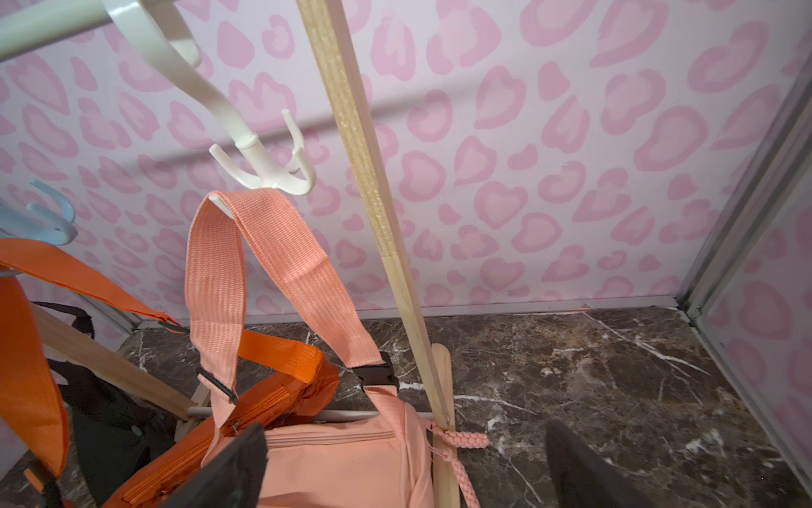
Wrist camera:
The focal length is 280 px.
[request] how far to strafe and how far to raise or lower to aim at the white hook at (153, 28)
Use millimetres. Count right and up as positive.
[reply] -110, +114
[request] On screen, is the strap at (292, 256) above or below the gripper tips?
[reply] above
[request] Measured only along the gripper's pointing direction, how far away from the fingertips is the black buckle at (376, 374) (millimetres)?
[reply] 153
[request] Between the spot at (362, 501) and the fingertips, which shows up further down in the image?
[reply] the spot at (362, 501)
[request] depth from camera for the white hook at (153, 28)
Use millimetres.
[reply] 118
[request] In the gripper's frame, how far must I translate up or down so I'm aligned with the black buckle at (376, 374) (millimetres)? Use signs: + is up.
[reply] -150
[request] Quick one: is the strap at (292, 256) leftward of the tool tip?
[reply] yes
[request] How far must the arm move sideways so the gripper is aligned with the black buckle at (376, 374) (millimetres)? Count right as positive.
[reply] -34
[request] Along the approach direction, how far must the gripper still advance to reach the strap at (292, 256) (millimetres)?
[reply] 117
